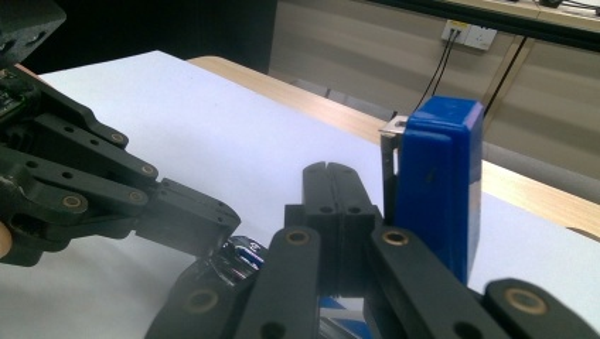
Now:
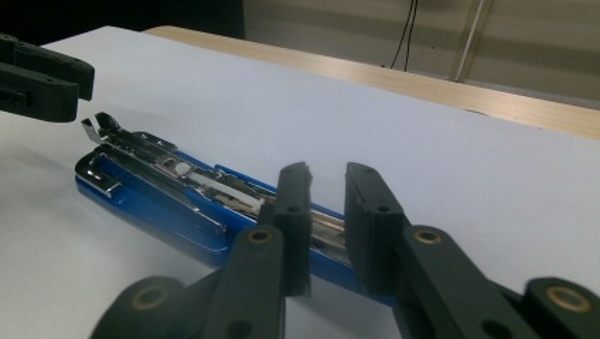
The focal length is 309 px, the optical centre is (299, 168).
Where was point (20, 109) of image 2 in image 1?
moved
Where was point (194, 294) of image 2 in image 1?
on the gripper
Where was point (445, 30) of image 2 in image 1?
[467, 90]
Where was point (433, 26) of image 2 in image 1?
[457, 84]
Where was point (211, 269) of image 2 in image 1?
out of view
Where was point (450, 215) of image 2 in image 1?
out of view
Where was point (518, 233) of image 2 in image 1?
out of view
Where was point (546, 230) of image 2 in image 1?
out of view
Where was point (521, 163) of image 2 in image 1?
out of view
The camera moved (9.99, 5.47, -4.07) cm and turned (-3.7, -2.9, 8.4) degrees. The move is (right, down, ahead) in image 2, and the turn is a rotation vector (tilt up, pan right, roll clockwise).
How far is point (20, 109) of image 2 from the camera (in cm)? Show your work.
In image 1: it moved, so can't triangulate
Depth ~ 16.0 cm
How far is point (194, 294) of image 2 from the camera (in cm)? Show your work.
In image 1: it moves with the camera, so can't triangulate
Depth ~ 6.1 cm
